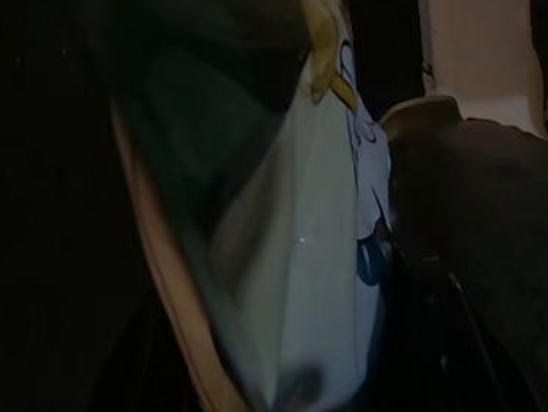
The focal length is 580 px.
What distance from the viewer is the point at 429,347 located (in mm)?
74

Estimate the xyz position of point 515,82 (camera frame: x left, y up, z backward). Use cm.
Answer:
(-23.6, 12.1, -57.2)

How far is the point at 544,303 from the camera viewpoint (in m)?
0.117

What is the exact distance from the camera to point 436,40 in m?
0.569

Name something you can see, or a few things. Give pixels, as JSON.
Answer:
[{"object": "glossy snack packet", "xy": [259, 206]}]

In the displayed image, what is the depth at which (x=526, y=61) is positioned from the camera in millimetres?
568

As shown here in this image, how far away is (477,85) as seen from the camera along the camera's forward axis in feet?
1.906

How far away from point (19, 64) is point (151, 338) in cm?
47.8

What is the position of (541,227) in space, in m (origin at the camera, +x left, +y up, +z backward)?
(-0.064, -0.005, -0.141)

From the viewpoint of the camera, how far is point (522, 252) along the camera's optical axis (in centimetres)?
13.1

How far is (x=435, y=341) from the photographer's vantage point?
74 mm

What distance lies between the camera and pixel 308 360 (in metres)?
0.071

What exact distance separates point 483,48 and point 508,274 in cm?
49.8
